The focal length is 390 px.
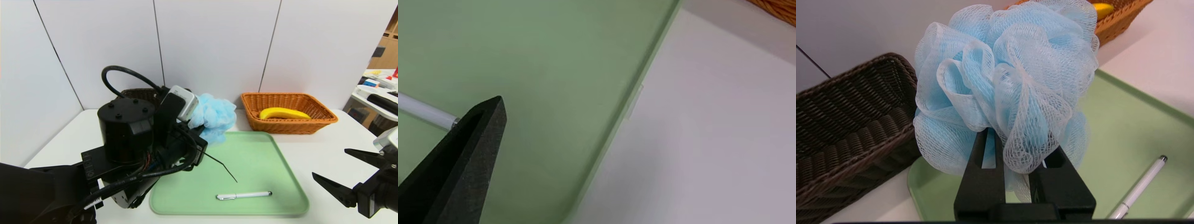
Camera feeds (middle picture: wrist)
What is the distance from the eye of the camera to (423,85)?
252 mm

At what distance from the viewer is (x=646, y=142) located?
260 millimetres

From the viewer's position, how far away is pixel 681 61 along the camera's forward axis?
0.966ft

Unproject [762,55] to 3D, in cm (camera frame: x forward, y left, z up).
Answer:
(31.0, -13.4, 4.6)

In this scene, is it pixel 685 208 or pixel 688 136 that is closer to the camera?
pixel 685 208

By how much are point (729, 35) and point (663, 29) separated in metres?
0.058

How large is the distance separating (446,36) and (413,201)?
210mm

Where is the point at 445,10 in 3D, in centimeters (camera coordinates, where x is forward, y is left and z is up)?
(27.9, 10.4, 7.0)

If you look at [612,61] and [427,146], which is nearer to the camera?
[427,146]

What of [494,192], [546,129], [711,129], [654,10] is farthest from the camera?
[654,10]

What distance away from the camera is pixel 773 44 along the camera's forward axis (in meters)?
0.317

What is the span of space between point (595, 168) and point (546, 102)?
0.183ft

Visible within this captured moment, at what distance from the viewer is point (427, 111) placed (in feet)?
0.783

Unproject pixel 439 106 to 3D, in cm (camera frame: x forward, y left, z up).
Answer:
(24.8, 9.7, 0.3)

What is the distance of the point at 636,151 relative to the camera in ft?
0.840

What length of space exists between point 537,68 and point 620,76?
58 millimetres

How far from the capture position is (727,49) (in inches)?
12.05

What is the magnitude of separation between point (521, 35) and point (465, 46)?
0.038 m

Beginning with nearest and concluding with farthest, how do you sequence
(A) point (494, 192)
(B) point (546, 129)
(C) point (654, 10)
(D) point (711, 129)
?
(A) point (494, 192) < (B) point (546, 129) < (D) point (711, 129) < (C) point (654, 10)

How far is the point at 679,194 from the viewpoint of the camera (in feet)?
0.812

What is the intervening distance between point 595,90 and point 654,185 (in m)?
0.076

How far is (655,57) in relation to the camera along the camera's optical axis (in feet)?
0.957
